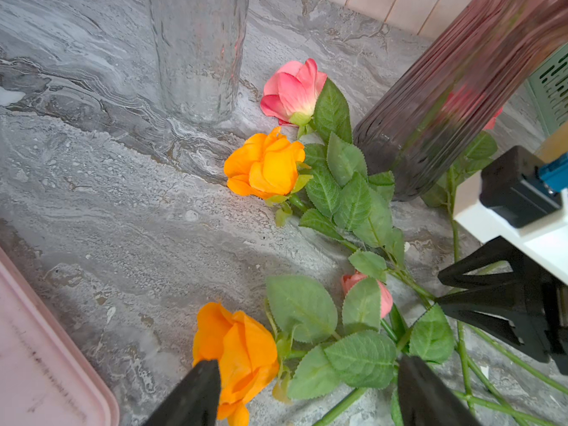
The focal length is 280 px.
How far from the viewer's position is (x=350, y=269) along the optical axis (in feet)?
0.870

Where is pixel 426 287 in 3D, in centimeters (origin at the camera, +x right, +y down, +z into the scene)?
(14.4, 7.0, 27.6)

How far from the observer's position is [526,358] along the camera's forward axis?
0.888 feet

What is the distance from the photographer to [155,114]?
283mm

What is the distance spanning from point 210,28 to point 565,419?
1.486ft

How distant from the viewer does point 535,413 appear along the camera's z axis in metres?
0.251

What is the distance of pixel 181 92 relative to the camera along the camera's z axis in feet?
0.816

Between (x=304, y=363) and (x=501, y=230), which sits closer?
(x=501, y=230)

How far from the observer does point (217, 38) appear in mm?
211

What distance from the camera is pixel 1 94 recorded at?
0.256 metres

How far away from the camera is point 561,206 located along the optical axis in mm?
134

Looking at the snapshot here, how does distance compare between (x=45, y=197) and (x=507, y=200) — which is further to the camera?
(x=45, y=197)

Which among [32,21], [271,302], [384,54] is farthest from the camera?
[384,54]

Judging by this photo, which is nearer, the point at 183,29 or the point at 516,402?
the point at 183,29

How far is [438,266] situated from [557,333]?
0.129 metres

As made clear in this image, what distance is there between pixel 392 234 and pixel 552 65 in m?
0.480

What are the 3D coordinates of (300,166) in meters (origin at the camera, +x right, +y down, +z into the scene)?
(0.015, -0.037, 0.242)

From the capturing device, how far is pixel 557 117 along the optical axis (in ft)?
1.375

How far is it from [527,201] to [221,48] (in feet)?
0.725

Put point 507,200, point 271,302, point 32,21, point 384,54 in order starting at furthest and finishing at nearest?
point 384,54 → point 32,21 → point 271,302 → point 507,200

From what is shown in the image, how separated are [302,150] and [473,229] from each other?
5.47 inches

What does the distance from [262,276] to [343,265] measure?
0.077m

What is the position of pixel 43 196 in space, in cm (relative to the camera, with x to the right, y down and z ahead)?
(-18.1, -1.2, 23.3)
